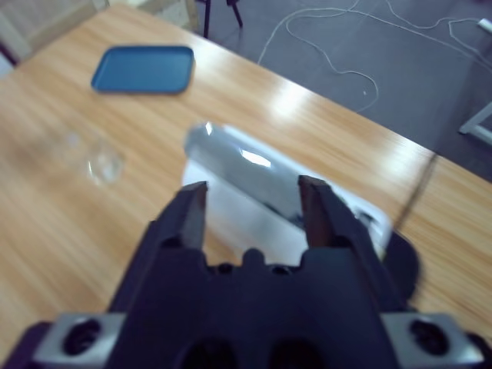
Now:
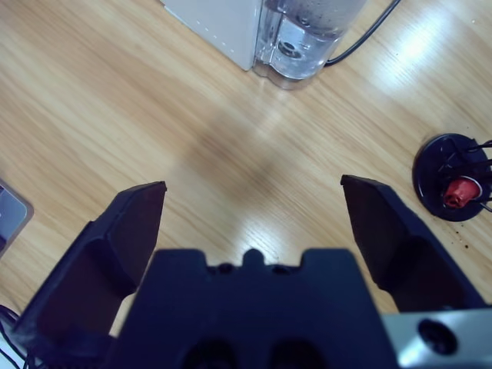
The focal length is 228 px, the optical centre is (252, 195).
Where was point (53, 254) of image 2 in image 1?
out of view
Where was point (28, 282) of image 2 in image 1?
out of view
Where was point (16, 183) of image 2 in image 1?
out of view
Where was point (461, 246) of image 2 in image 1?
out of view
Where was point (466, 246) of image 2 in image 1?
out of view
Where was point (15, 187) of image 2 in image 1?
out of view
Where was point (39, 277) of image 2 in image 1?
out of view
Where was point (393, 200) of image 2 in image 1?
on the gripper
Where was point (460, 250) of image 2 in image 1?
out of view
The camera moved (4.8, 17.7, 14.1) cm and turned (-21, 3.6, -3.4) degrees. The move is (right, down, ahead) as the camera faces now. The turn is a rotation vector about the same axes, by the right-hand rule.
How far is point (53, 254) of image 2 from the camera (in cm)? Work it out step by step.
Match in image 1: out of view, so can't triangulate
Depth by eye ≈ 24.3 cm
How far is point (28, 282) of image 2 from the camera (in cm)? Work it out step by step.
Match in image 1: out of view, so can't triangulate
Depth by eye ≈ 24.0 cm
